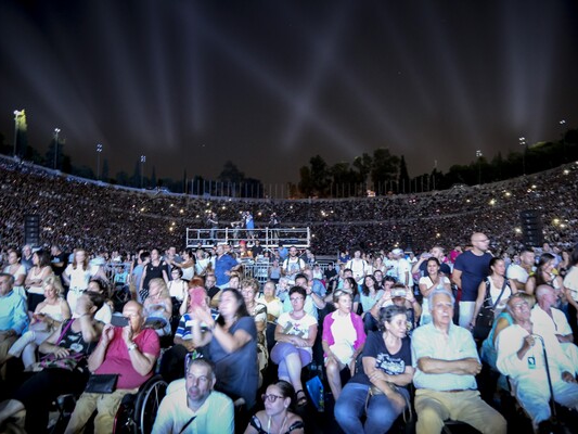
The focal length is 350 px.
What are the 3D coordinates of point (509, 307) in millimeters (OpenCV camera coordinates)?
(2271, 936, 3674)

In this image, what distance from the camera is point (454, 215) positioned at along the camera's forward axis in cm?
3470

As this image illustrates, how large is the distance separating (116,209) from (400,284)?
93.9ft

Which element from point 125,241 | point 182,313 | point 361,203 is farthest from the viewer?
point 361,203

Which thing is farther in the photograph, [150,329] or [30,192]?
[30,192]

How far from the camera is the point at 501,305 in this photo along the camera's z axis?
5453 millimetres

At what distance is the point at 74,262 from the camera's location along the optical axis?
663 centimetres

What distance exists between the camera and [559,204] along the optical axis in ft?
83.4

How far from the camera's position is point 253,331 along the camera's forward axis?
11.5 ft

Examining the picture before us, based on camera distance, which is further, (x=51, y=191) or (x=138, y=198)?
(x=138, y=198)

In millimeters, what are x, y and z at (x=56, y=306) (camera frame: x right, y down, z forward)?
(-3238, 1249, 4789)

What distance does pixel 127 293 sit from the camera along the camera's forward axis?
1114cm

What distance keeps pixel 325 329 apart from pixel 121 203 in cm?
3044

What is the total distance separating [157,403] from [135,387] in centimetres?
30

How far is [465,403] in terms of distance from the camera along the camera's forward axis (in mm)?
3148

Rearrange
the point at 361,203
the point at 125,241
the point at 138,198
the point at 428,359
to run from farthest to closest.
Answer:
the point at 361,203 > the point at 138,198 > the point at 125,241 > the point at 428,359

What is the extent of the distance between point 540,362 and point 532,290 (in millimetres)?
2262

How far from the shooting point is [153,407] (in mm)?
3607

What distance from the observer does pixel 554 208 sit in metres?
25.5

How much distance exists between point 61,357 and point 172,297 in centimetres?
376

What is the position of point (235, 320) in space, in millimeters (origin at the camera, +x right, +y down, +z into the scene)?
(-533, 1037, 3483)

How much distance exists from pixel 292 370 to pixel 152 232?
28.0 metres
